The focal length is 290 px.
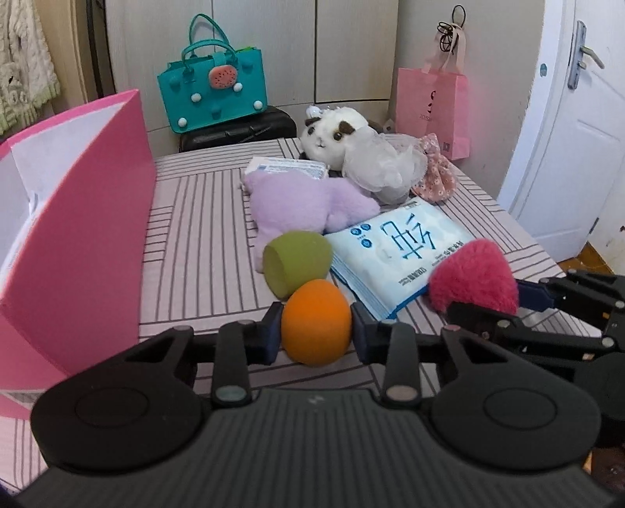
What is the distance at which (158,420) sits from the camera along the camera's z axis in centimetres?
4.6

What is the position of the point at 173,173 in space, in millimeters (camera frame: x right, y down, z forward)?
(-170, -81, 316)

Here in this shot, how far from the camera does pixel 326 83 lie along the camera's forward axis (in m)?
0.989

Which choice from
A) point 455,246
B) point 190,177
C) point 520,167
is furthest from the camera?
point 520,167

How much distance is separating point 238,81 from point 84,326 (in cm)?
79.9

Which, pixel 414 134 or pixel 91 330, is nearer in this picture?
pixel 91 330

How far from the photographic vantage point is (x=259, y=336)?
4.14 inches

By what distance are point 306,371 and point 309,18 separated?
1058 millimetres

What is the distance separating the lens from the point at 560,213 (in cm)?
83.4

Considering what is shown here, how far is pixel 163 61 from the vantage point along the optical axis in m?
0.714

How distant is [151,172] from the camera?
0.930ft

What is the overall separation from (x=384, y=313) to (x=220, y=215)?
0.166 meters

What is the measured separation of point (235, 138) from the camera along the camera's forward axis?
0.775 meters

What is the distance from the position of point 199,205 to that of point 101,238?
0.453 ft

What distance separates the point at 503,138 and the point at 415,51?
52.1 centimetres

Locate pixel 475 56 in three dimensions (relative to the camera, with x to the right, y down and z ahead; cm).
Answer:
(47.3, -54.2, 63.0)

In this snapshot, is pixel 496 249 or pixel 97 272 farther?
pixel 496 249

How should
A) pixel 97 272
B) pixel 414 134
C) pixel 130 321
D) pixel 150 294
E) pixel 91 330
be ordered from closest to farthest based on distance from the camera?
pixel 91 330 < pixel 97 272 < pixel 130 321 < pixel 150 294 < pixel 414 134

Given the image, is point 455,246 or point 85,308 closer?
point 85,308

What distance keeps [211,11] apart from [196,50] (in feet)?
0.474

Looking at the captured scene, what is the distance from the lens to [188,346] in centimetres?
8.7

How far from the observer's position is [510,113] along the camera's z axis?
58.8cm

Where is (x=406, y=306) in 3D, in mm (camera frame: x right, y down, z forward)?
(62, 45, 189)
